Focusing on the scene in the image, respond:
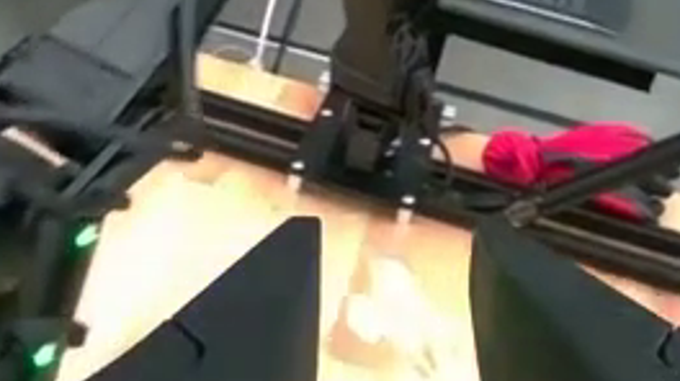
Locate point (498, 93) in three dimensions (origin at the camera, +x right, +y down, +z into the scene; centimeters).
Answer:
(54.3, -33.7, 287.7)

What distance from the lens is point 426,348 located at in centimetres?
65.6

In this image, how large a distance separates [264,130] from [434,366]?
31.0 cm

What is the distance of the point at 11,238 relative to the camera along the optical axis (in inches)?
13.36

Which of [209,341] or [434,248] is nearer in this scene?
[209,341]

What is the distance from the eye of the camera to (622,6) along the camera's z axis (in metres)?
1.152

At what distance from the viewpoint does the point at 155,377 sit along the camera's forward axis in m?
0.065

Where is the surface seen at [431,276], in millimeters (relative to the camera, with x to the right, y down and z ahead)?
(77, 72, 728)

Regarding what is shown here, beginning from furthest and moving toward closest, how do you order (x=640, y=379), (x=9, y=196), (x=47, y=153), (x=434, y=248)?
1. (x=434, y=248)
2. (x=47, y=153)
3. (x=9, y=196)
4. (x=640, y=379)

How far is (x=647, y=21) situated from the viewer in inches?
44.72

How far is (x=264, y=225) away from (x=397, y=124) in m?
0.155

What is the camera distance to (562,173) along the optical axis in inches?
32.38

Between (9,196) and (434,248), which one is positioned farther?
(434,248)

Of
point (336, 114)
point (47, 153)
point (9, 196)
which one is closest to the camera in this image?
point (9, 196)

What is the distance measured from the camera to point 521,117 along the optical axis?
2.792 metres

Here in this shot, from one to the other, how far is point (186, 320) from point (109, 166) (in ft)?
0.965

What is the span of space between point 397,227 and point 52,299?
17.29 inches

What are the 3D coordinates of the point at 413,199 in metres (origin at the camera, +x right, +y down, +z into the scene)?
(0.067, 0.007, 0.774)

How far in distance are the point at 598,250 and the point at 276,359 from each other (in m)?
0.755

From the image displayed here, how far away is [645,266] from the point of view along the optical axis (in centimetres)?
78.2

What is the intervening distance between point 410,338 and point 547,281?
587 millimetres

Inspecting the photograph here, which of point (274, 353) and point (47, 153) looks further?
point (47, 153)

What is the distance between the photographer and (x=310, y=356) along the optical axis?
0.093m
